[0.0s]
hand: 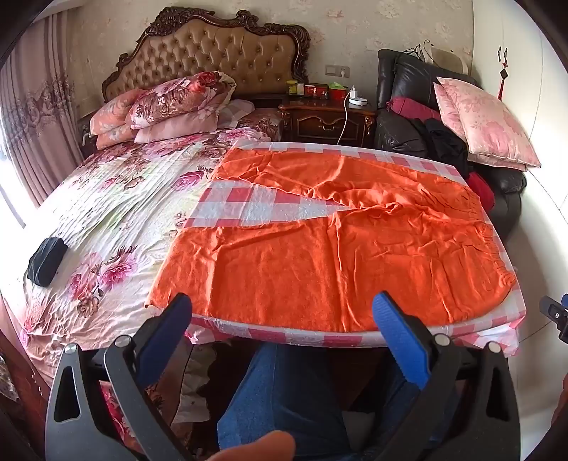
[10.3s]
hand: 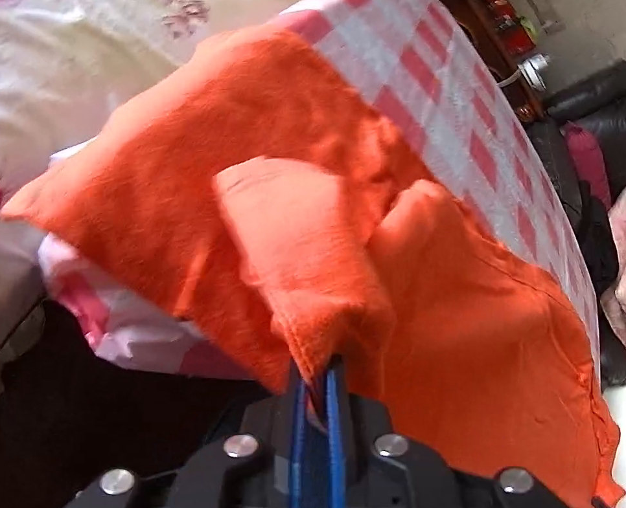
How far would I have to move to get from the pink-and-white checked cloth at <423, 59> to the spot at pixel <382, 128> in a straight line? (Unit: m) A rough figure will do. Around 0.18 meters
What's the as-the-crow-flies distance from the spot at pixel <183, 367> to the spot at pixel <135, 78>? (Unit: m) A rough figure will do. Around 0.23 meters
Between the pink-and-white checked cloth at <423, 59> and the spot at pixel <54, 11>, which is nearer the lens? The spot at pixel <54, 11>
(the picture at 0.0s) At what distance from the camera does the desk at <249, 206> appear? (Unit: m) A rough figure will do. Around 0.47 meters
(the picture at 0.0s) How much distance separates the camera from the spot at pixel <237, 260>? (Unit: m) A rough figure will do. Around 0.38 meters
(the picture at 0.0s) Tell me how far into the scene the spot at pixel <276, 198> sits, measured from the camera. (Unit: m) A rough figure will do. Around 0.48 meters
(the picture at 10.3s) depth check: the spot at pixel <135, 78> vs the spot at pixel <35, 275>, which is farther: The spot at pixel <135, 78>
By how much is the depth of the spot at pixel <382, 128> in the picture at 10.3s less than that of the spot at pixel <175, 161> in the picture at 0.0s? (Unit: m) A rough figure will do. 0.68 meters
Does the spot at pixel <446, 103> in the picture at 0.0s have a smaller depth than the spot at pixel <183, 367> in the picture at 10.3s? Nope
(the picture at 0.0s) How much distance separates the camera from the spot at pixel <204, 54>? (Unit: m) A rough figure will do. Around 1.15 meters
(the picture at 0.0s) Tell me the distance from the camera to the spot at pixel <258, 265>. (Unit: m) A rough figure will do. Around 0.37 meters
